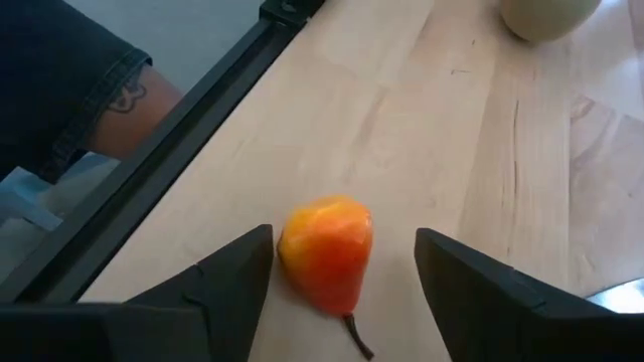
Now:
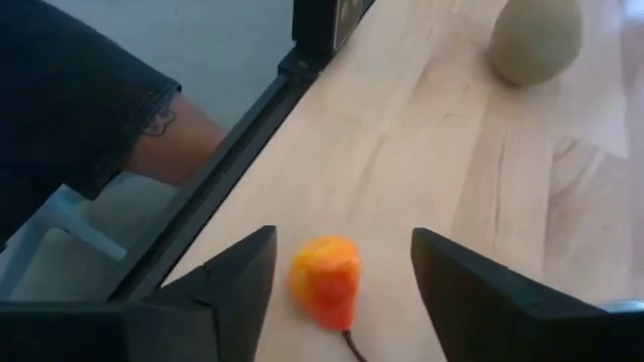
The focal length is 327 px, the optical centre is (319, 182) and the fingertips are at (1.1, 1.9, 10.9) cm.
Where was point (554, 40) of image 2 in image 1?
out of view
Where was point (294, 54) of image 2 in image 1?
out of view
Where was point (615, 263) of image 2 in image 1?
out of view
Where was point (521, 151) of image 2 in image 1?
[536, 111]
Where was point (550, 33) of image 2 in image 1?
out of view
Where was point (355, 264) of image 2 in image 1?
[366, 227]
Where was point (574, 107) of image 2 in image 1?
[587, 67]
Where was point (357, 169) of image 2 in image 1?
[355, 126]
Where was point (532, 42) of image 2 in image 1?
out of view
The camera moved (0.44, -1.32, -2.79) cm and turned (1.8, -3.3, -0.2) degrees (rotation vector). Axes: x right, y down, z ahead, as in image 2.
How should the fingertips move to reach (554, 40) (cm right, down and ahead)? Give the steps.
Match in image 1: out of view, so can't triangulate
Estimated depth ≈ 19.3 cm
Right of the camera ≈ 14.1 cm
Down from the camera ≈ -8.5 cm
Offset = (right, down, depth) - fingertips = (14.1, -8.5, 19.3) - (1.1, 1.9, 10.9) = (13.0, -10.4, 8.4) cm
Is that point where the fingertips would close? no
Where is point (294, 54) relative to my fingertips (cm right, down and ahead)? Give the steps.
Match in image 1: out of view, so can't triangulate
Estimated depth ≈ 20.5 cm
Right of the camera = (x - centre x) × depth / focal length = (294 - 319) × 20.5 / 327 = -1.6 cm
Down from the camera = (y - centre y) × depth / focal length = (54 - 182) × 20.5 / 327 = -8.0 cm
Offset = (right, down, depth) - fingertips = (-1.6, -8.0, 20.5) - (1.1, 1.9, 10.9) = (-2.7, -9.9, 9.6) cm
Is that point where the fingertips would close? no
